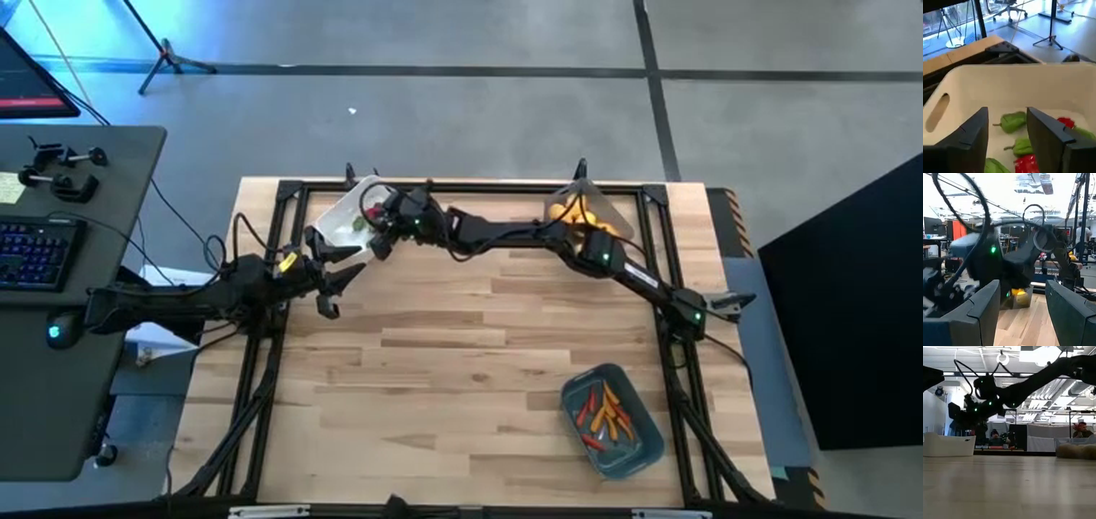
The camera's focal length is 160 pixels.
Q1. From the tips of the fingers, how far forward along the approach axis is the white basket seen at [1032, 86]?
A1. 10.0 centimeters

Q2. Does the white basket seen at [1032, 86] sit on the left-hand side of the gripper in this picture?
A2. no

